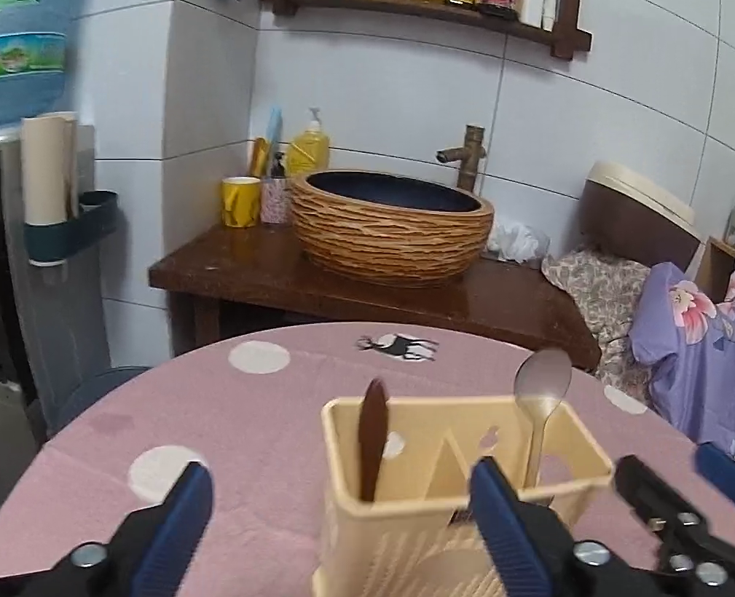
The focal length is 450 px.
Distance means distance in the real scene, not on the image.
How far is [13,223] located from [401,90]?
0.85 m

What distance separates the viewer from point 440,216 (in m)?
0.67

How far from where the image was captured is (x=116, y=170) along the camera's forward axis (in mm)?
710

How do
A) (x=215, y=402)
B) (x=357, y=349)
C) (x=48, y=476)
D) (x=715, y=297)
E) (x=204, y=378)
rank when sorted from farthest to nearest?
(x=715, y=297)
(x=357, y=349)
(x=204, y=378)
(x=215, y=402)
(x=48, y=476)

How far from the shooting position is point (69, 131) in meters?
0.50

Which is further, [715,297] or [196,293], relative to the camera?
[715,297]

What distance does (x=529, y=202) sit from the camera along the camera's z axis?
1.04 metres

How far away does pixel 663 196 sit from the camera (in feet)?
2.60

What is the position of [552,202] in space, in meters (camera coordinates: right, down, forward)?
(0.459, -0.247, 1.029)

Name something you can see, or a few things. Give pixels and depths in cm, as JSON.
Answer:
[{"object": "cream plastic utensil holder", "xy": [434, 559], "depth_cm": 18.2}, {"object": "dark wooden spoon", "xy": [374, 435], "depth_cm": 20.9}, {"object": "pink dotted round table", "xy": [194, 429], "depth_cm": 38.3}]

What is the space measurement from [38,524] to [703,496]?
0.66 meters

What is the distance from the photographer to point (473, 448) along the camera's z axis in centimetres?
24.3

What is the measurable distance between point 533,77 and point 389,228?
610mm

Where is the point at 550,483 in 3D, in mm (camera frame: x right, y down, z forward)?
(179, 173, 378)

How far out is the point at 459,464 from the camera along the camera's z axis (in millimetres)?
224

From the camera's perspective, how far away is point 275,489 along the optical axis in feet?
1.10

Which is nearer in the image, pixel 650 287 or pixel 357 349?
pixel 357 349

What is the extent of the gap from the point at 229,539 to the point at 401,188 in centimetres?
83.8
